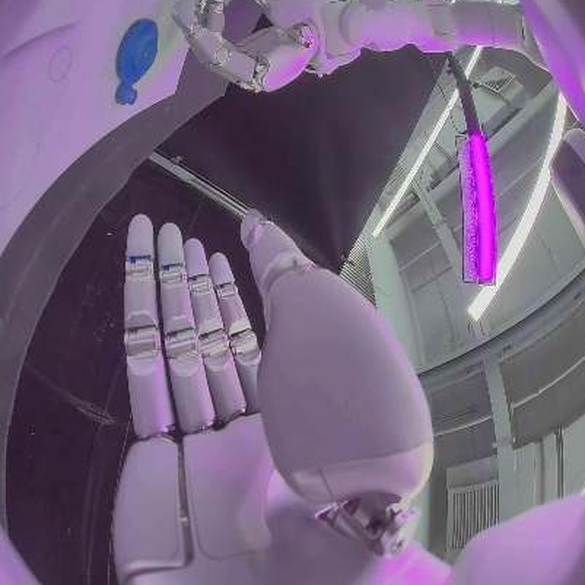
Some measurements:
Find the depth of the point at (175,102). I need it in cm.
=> 26.8 cm
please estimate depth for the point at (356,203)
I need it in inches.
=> 43.0 in
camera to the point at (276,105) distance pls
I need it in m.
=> 0.724 m
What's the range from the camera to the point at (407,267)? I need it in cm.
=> 266.0 cm
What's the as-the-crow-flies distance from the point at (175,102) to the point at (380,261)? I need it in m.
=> 2.366 m
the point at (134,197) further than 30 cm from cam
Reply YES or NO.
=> YES
